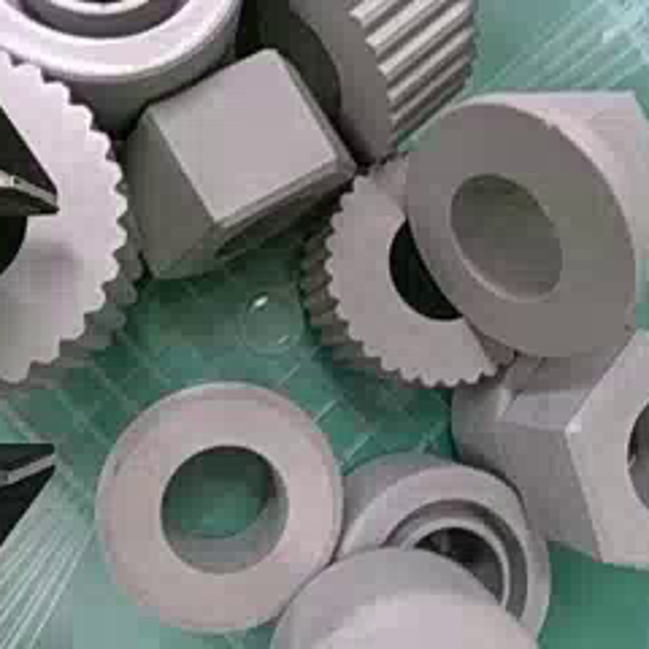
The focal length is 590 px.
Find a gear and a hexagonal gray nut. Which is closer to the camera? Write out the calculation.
Gear: at (401, 339), depth: about 24.9 cm
Hexagonal gray nut: at (239, 158), depth: about 20.2 cm
Compare the depths: 20.2 < 24.9
Answer: hexagonal gray nut
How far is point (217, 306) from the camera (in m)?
0.292
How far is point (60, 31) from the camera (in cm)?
18.8
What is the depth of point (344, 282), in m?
0.246
